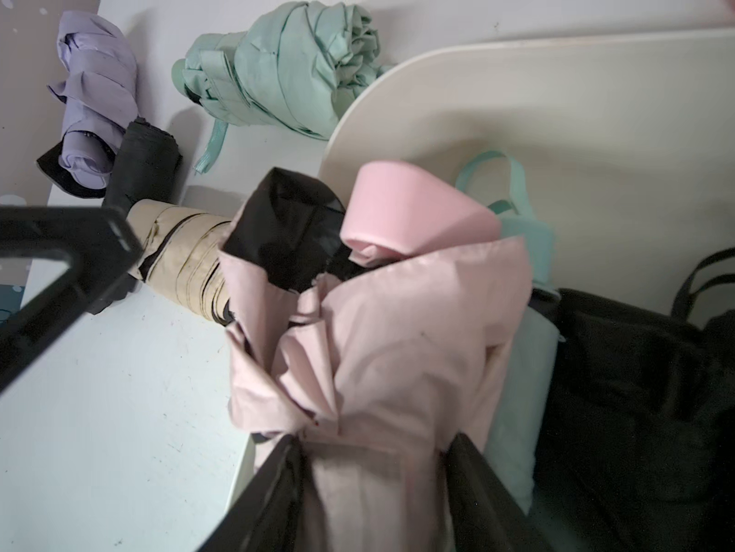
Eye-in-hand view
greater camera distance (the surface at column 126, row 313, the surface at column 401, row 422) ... The surface at column 126, row 313.
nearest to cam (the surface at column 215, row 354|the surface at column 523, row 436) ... The surface at column 523, row 436.
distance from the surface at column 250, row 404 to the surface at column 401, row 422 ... 1.6 inches.
